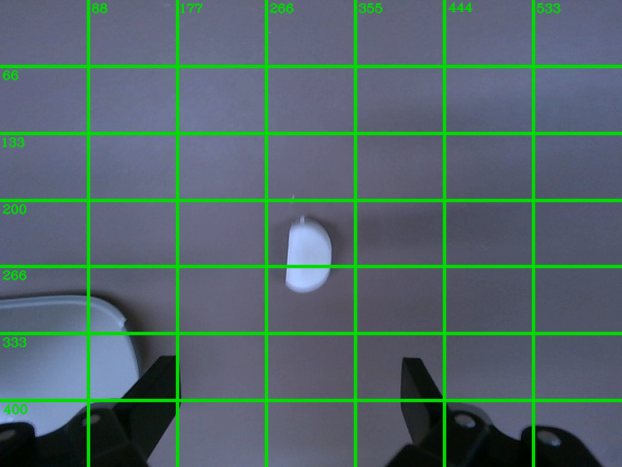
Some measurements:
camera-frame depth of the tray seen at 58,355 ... 36 cm
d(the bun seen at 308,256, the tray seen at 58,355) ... 26 cm
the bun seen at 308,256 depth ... 35 cm
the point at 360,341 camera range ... 41 cm
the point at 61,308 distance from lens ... 37 cm
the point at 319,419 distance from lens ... 44 cm
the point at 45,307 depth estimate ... 38 cm
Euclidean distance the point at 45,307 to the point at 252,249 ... 22 cm
